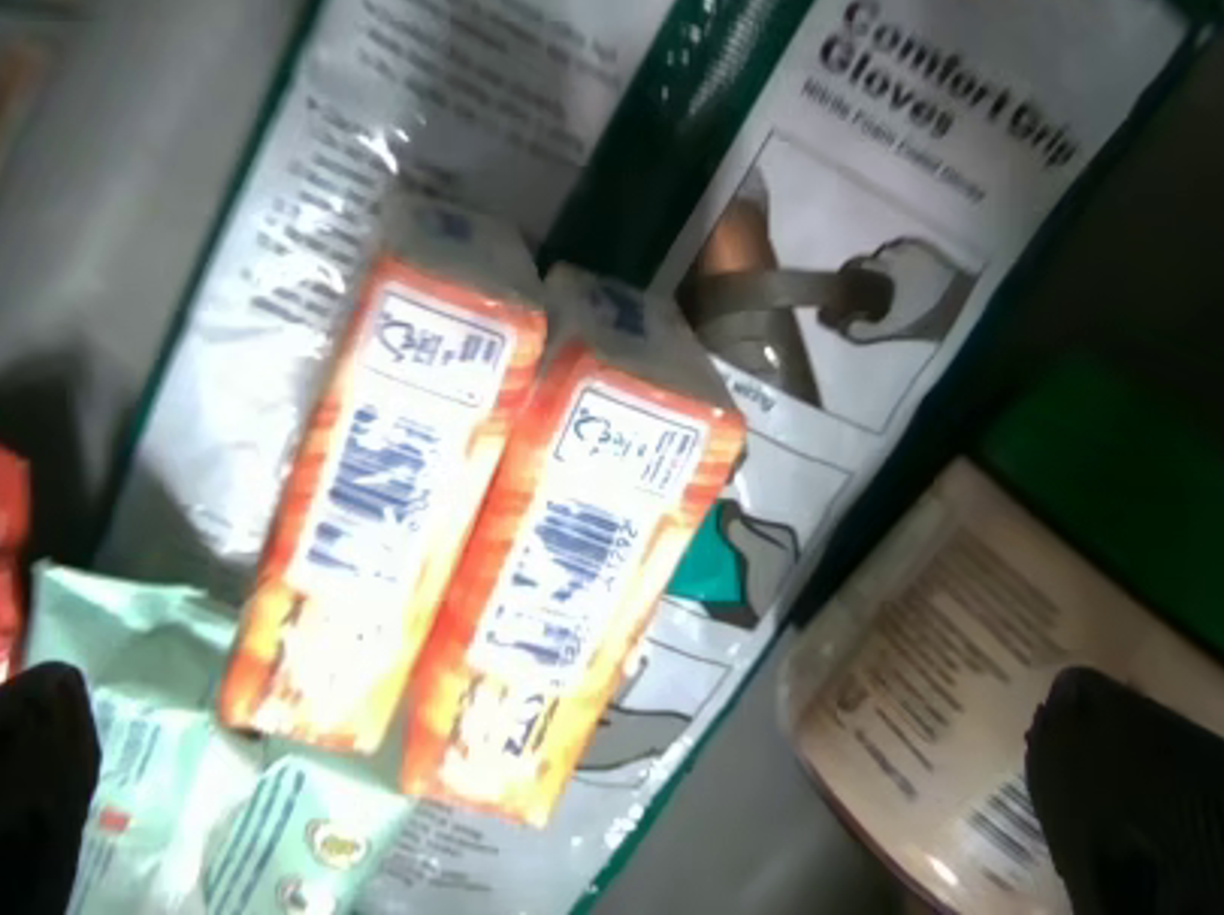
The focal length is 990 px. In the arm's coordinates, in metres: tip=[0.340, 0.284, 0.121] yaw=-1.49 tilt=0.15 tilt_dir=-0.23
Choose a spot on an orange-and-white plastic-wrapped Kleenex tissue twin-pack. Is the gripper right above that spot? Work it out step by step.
Orange-and-white plastic-wrapped Kleenex tissue twin-pack: at (436, 366)
Spot straight below the gripper: (534, 539)
Gap right in the image ≈ -0.013 m
Gap up in the image ≈ 0.024 m
Image right, in the arm's axes = (cos(yaw), sin(yaw)) = (cos(-1.49), sin(-1.49)) = (0.081, -0.997)
Image up, in the arm's axes = (-sin(yaw), cos(yaw)) = (0.997, 0.081)
Move = gap right · image right + gap up · image up = -0.013 · (0.081, -0.997) + 0.024 · (0.997, 0.081) = (0.023, 0.015) m
New position = tip + move = (0.340, 0.284) + (0.023, 0.015) = (0.363, 0.299) m
Length of the move = √(0.023² + 0.015²) = 0.027 m
Lined up (within 0.02 m)? 0.027 ≥ 0.02, so no
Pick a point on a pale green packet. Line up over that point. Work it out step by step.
Pale green packet: at (240, 825)
Spot straight below the gripper: (534, 539)
Gap right in the image ≈ -0.054 m
Gap up in the image ≈ -0.076 m
Image right, in the arm's axes = (cos(yaw), sin(yaw)) = (cos(-1.49), sin(-1.49)) = (0.081, -0.997)
Image up, in the arm's axes = (-sin(yaw), cos(yaw)) = (0.997, 0.081)
Move = gap right · image right + gap up · image up = -0.054 · (0.081, -0.997) + (-0.076) · (0.997, 0.081) = (-0.080, 0.048) m
New position = tip + move = (0.340, 0.284) + (-0.080, 0.048) = (0.260, 0.332) m
Length of the move = √((-0.080)² + 0.048²) = 0.093 m
Lined up to begin with (within 0.02 m)? 0.093 ≥ 0.02, so no
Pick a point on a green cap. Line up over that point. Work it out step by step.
Green cap: at (1189, 532)
Spot straight below the gripper: (534, 539)
Gap right in the image ≈ 0.098 m
Gap up in the image ≈ -0.005 m
Image right, in the arm's axes = (cos(yaw), sin(yaw)) = (cos(-1.49), sin(-1.49)) = (0.081, -0.997)
Image up, in the arm's axes = (-sin(yaw), cos(yaw)) = (0.997, 0.081)
Move = gap right · image right + gap up · image up = 0.098 · (0.081, -0.997) + (-0.005) · (0.997, 0.081) = (0.003, -0.098) m
New position = tip + move = (0.340, 0.284) + (0.003, -0.098) = (0.343, 0.186) m
Length of the move = √(0.003² + (-0.098)²) = 0.098 m
Lined up to begin with (within 0.02 m)? 0.098 ≥ 0.02, so no
